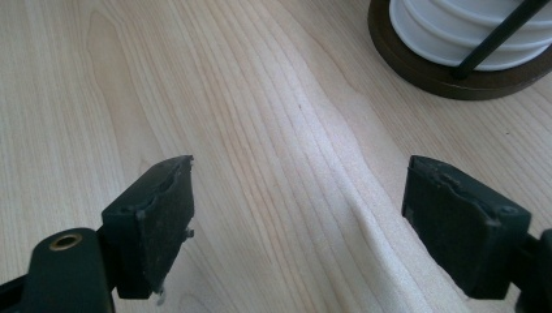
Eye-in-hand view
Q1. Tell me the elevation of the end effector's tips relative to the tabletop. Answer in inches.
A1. ~1.4 inches

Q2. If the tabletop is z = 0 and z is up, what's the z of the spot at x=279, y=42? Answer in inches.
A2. ~0.0 inches

